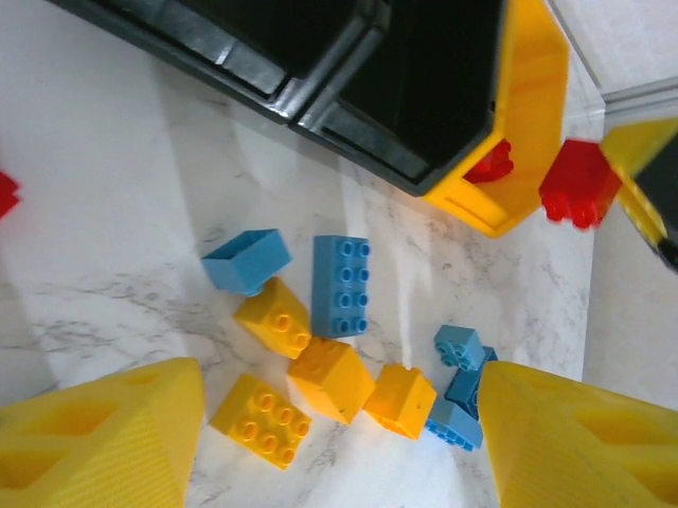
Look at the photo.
Q: The yellow studded plastic brick at (x=255, y=415): how wide?
A: 1.2 inches
Q: For the red block at (x=577, y=191), is its width over 3.7 inches? (Y/N)
A: N
Q: Which object, the smooth yellow brick at (x=400, y=401) or the yellow studded plastic brick at (x=255, y=415), has more distance to the camera?
A: The smooth yellow brick
Q: How long does the yellow studded plastic brick at (x=255, y=415) measure from end to end?
A: 2.0 inches
Q: Where along the depth axis is the red block at (x=577, y=191), counting from the camera?
A: 9.1 inches
Q: The smooth yellow brick at (x=400, y=401) is how far from the red block at (x=577, y=191)?
A: 6.8 inches
